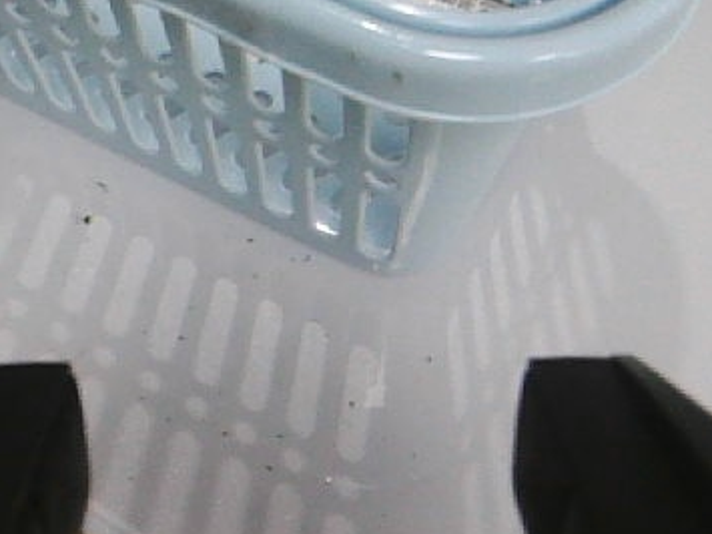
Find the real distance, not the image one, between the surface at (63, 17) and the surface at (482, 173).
14.1 centimeters

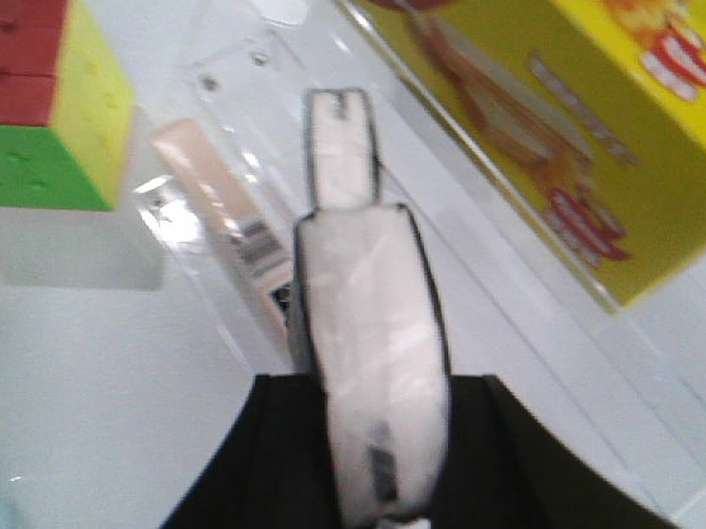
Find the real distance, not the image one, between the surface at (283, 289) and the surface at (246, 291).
9.4 centimeters

